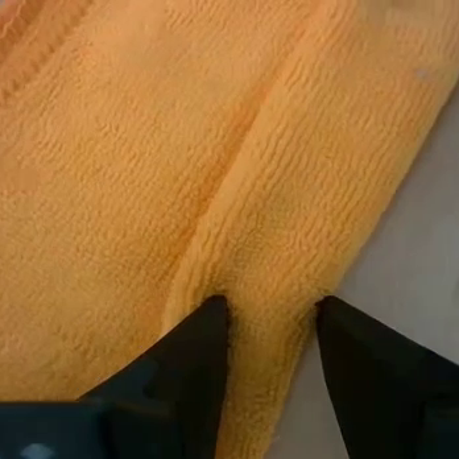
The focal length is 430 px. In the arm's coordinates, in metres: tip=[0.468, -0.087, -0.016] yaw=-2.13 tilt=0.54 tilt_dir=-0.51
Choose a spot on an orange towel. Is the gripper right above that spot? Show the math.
Orange towel: pixel (143, 157)
Where the gripper would land: (270, 316)
Gap right in the image ≈ -0.035 m
Gap up in the image ≈ 0.044 m
Image right, in the arm's axes = (cos(yaw), sin(yaw)) = (cos(-2.13), sin(-2.13)) = (-0.531, -0.848)
Image up, in the arm's axes = (-sin(yaw), cos(yaw)) = (0.848, -0.531)
Move = gap right × image right + gap up × image up = -0.035 × (-0.531, -0.848) + 0.044 × (0.848, -0.531) = (0.056, 0.006) m
Goal = tip + move = (0.468, -0.087) + (0.056, 0.006) = (0.524, -0.081) m
Distance to move = √(0.056² + 0.006²) = 0.056 m
Lined up (within 0.02 m)? 0.056 ≥ 0.02, so no
